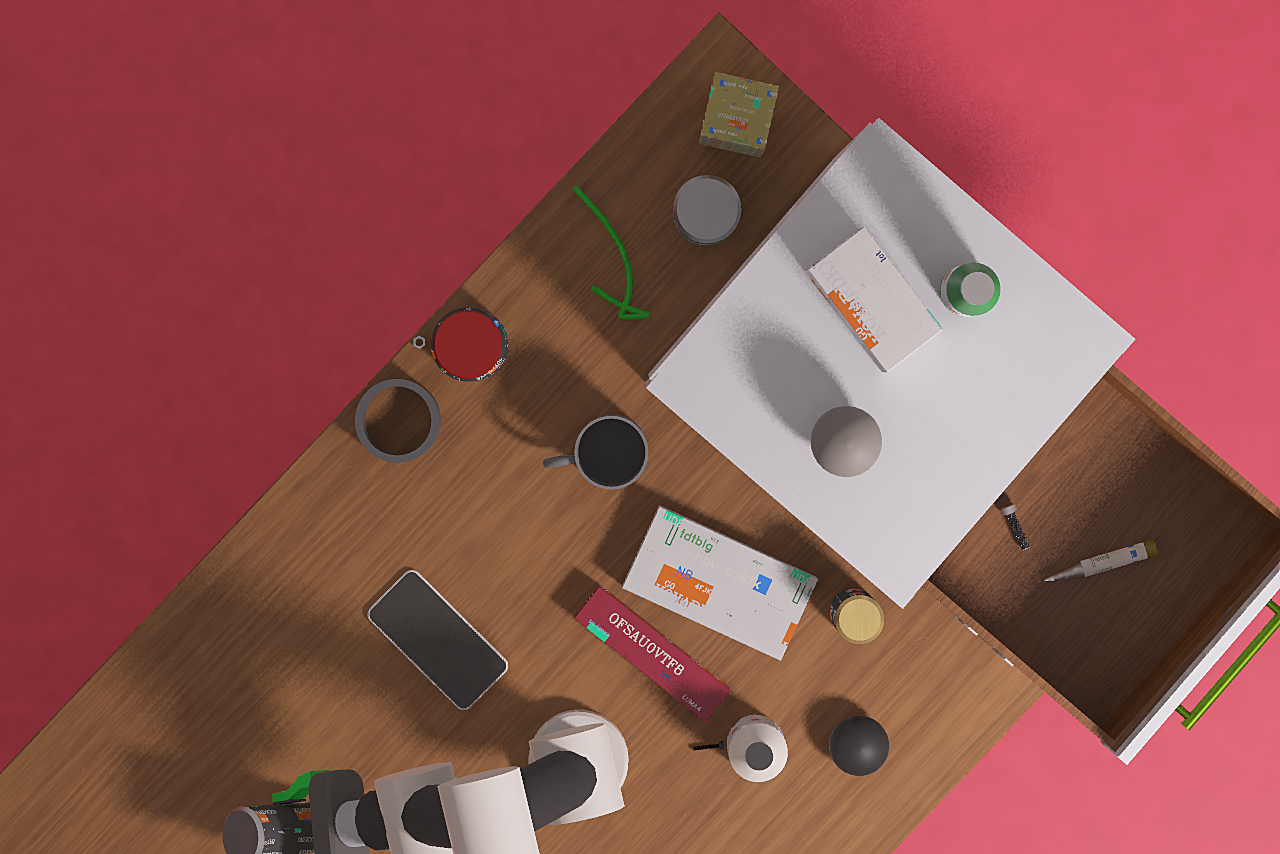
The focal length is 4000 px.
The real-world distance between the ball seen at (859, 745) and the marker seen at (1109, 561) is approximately 1.9 feet.
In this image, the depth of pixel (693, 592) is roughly 14.5 feet.
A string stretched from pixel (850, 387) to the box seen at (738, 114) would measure 2.0 feet.
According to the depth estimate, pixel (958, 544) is 12.9 feet from the camera.
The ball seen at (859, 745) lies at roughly 14.4 feet from the camera.
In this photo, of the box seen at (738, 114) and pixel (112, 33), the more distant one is pixel (112, 33).
